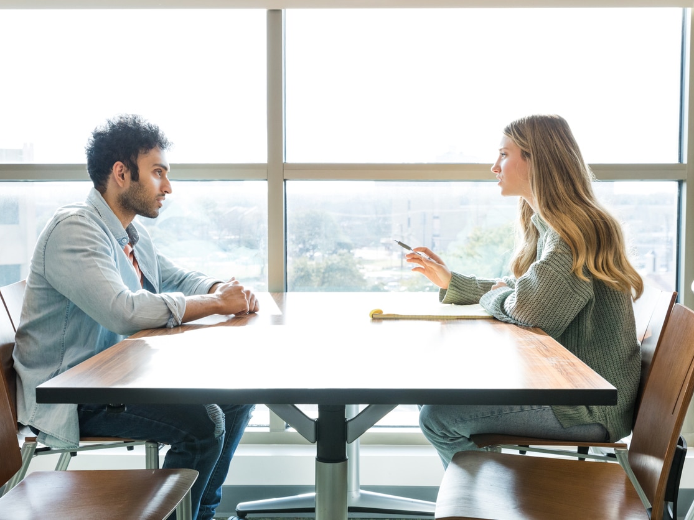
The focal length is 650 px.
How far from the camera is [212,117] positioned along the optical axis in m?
2.68

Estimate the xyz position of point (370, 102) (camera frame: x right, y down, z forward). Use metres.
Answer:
(0.09, -0.65, 2.67)

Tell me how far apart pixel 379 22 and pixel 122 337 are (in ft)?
5.24

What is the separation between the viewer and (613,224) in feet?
5.71

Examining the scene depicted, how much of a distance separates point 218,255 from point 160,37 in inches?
36.4

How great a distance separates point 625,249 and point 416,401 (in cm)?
99

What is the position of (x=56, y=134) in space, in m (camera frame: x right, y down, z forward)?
(-1.20, -0.52, 2.69)

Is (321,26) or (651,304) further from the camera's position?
(321,26)

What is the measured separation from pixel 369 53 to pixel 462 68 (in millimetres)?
383

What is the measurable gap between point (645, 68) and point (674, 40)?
0.52 ft

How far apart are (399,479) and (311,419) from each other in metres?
1.35

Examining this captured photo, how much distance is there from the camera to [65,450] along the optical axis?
1679 mm

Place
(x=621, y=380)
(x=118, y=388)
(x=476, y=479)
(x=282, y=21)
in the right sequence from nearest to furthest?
1. (x=118, y=388)
2. (x=476, y=479)
3. (x=621, y=380)
4. (x=282, y=21)

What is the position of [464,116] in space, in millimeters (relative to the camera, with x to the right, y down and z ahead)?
(478, -589, 2655)

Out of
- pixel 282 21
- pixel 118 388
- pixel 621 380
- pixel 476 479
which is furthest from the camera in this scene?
pixel 282 21

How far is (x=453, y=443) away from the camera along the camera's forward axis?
1694 millimetres

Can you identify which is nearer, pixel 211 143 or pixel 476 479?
pixel 476 479

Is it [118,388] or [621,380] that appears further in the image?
[621,380]

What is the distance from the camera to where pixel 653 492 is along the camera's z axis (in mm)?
1214

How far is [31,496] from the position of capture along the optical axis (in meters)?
1.35

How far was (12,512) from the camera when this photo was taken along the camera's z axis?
1.26m

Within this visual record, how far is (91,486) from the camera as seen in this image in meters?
1.38

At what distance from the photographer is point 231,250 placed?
270cm
